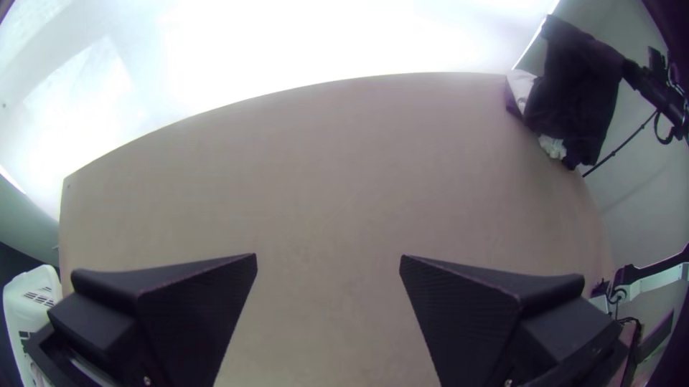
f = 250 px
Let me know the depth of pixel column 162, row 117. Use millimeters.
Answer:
439 millimetres.
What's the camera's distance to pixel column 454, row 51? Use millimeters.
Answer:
598 millimetres.
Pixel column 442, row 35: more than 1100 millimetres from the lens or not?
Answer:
No.
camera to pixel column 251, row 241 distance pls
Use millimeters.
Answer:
272 millimetres.
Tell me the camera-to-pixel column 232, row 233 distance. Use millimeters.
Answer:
272 millimetres.
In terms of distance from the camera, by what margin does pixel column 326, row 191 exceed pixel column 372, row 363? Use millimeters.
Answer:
80 millimetres.
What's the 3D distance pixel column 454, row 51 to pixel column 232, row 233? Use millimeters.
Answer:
786 millimetres.
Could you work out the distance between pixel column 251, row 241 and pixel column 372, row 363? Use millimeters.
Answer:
198 millimetres.
